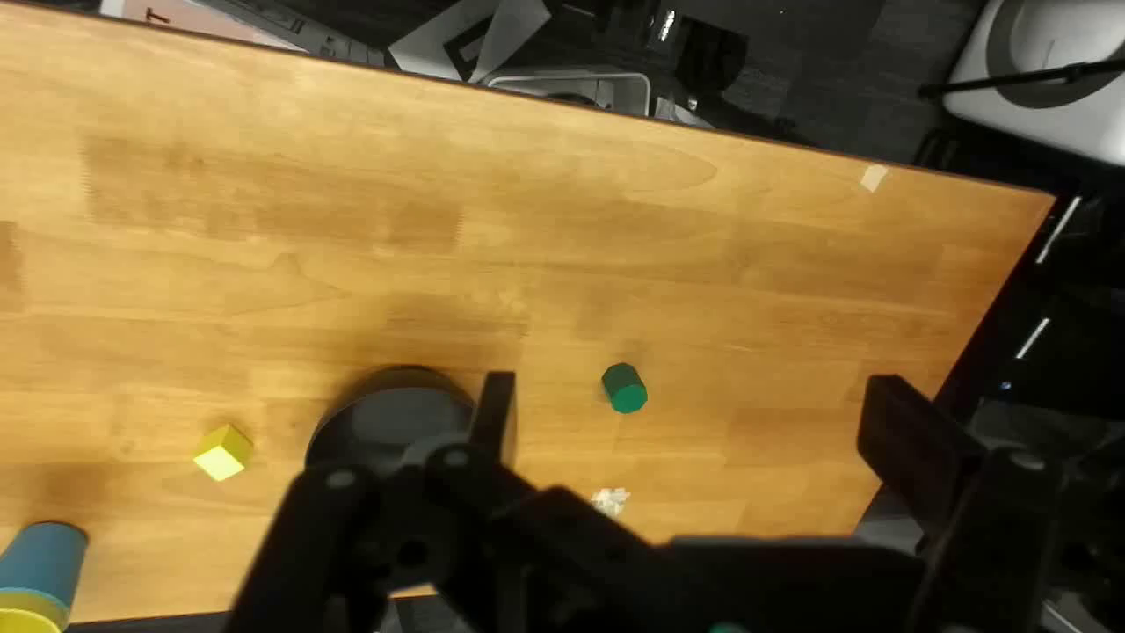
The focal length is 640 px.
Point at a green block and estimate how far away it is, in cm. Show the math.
Location: (624, 388)
Edges: (611, 365), (637, 412)
Size in pixels = √((637 − 611)² + (412 − 365)²) = 54 px
Real size ≈ 5.4 cm
Depth = focal length × real size / size in pixels = 640 × 5.4 / 54 = 64.0 cm
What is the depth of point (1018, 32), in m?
1.174
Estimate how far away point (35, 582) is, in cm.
54.8
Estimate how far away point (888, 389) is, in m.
0.148
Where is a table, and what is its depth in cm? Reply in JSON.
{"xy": [527, 219], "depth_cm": 56.6}
